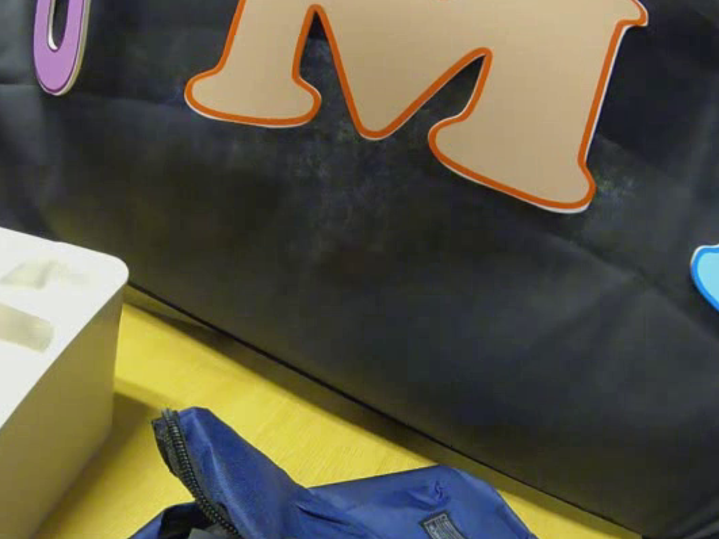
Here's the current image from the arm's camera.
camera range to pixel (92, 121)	0.401 metres
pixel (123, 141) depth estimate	0.410 metres
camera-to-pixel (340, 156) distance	0.380 metres
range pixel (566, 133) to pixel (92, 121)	0.473 metres
